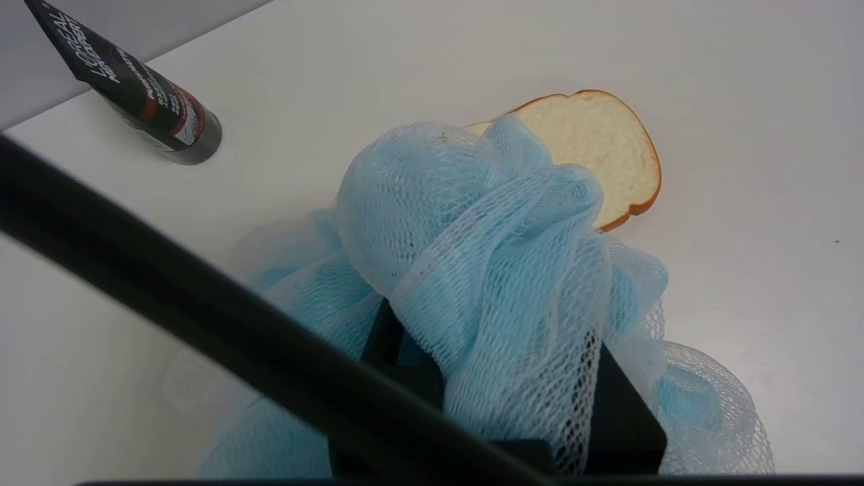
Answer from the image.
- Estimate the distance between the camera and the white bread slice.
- The distance between the camera and the white bread slice comes out to 30.2 centimeters.
